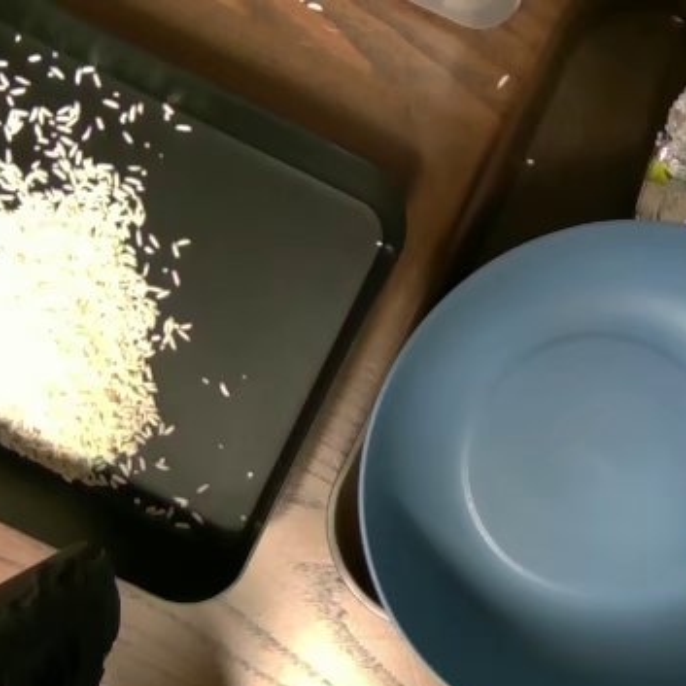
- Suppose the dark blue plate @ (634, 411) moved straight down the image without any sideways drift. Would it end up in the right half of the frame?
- yes
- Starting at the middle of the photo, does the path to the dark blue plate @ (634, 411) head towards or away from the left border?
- away from
